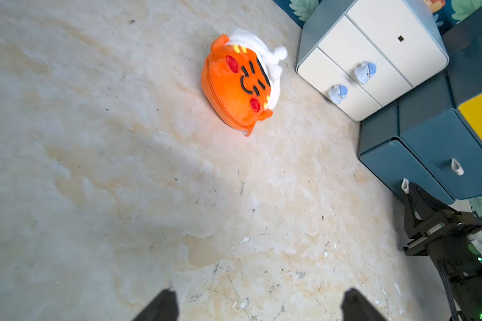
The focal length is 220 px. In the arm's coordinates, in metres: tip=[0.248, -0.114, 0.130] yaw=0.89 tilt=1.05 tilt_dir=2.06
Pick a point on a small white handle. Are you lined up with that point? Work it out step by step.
Small white handle: at (457, 168)
Going straight down, the gripper lands at: (182, 295)
Error right in the picture ~ 0.370 m
Error up in the picture ~ 0.166 m
Picture right, in the arm's axes = (cos(yaw), sin(yaw)) = (cos(0.89), sin(0.89)) = (0.629, 0.777)
Picture up, in the arm's axes = (-sin(yaw), cos(yaw)) = (-0.777, 0.629)
Move = error right * picture right + error up * picture up = 0.370 * (0.629, 0.777) + 0.166 * (-0.777, 0.629) = (0.104, 0.392) m
Target = tip + move = (0.248, -0.114) + (0.104, 0.392) = (0.352, 0.278) m
Distance to move = sqrt(0.104**2 + 0.392**2) = 0.406 m
Lined up (within 0.02 m)? 0.406 >= 0.02, so no
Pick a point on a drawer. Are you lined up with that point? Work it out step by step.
Drawer: at (345, 44)
Going straight down, the gripper lands at: (182, 295)
Error right in the picture ~ 0.168 m
Error up in the picture ~ 0.321 m
Picture right, in the arm's axes = (cos(yaw), sin(yaw)) = (cos(0.89), sin(0.89)) = (0.629, 0.777)
Picture up, in the arm's axes = (-sin(yaw), cos(yaw)) = (-0.777, 0.629)
Move = error right * picture right + error up * picture up = 0.168 * (0.629, 0.777) + 0.321 * (-0.777, 0.629) = (-0.144, 0.332) m
Target = tip + move = (0.248, -0.114) + (-0.144, 0.332) = (0.104, 0.218) m
Distance to move = sqrt((-0.144)**2 + 0.332**2) = 0.362 m
Lined up (within 0.02 m)? 0.362 >= 0.02, so no
